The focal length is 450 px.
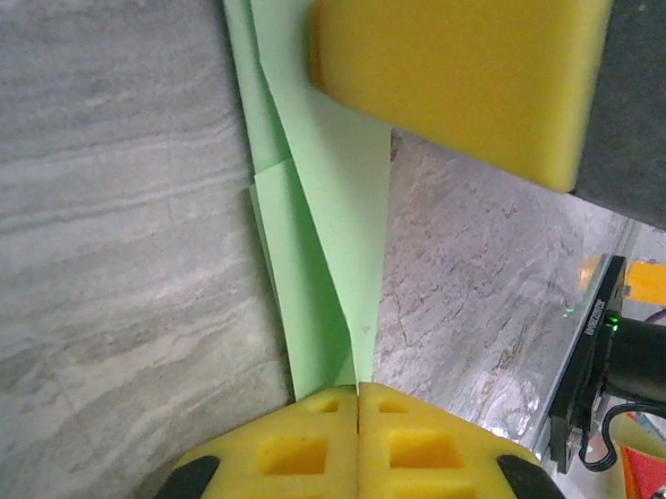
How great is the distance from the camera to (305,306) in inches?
3.30

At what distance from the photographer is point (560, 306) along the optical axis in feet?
0.834

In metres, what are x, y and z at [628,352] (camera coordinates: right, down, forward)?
(0.214, 0.075, 0.313)

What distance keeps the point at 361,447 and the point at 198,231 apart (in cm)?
4.0

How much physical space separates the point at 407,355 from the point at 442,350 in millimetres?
22

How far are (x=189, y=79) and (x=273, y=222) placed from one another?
25 mm

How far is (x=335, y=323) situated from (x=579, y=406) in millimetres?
287

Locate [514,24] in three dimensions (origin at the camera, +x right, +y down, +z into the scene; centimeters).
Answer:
(2.1, -2.6, 5.0)

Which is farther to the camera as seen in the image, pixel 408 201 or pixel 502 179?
pixel 502 179

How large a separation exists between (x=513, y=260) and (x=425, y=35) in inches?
5.51

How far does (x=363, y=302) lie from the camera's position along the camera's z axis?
3.81 inches

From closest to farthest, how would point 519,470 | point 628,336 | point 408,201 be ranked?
1. point 519,470
2. point 408,201
3. point 628,336

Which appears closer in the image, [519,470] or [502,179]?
[519,470]

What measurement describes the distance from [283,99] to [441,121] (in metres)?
0.027

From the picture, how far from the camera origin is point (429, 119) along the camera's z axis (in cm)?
6.1

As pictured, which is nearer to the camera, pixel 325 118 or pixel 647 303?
pixel 325 118

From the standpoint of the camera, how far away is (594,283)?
335 mm

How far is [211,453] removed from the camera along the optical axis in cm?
6.6

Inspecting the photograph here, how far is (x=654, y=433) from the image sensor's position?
0.605 meters

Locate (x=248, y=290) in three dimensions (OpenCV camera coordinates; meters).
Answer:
(-0.014, 0.007, 0.075)

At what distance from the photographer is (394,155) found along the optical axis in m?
0.102

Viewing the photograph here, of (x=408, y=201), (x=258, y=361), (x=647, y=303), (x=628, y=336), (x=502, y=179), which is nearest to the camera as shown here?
(x=258, y=361)

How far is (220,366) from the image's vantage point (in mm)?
73
